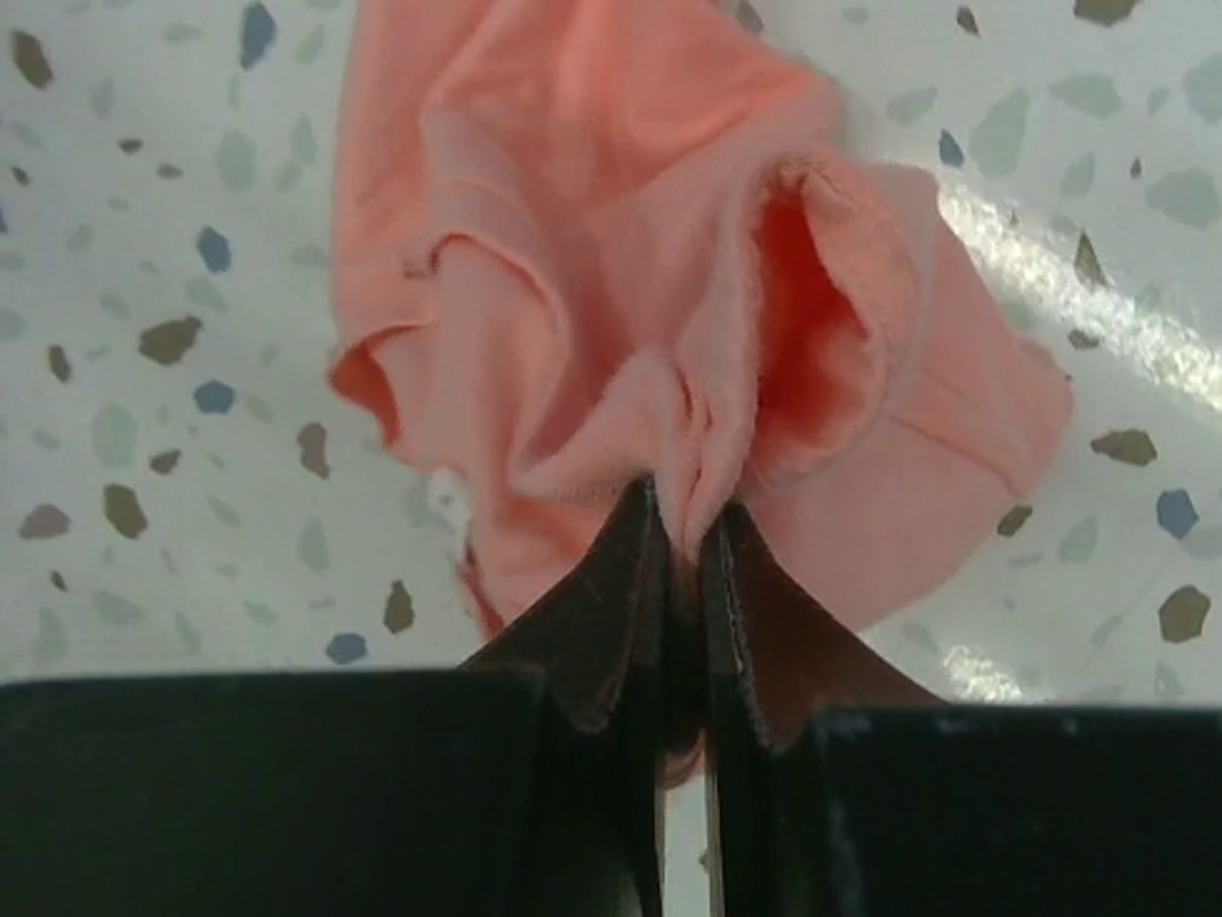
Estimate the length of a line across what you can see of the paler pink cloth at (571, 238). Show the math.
Physical size ≈ 16.1 cm
Edge pixels: (338, 360), (836, 100)
Apparent size = √((836 − 338)² + (360 − 100)²) = 562 px
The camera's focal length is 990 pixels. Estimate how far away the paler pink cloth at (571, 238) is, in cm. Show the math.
Depth = focal length × physical size ÷ apparent size = 990 × 16.1 ÷ 562 = 28.4 cm
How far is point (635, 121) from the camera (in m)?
0.284
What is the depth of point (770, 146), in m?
0.278
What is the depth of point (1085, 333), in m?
0.298
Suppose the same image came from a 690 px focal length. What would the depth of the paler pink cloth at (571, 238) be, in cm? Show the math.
Depth = focal length × physical size ÷ apparent size = 690 × 16.1 ÷ 562 = 19.8 cm
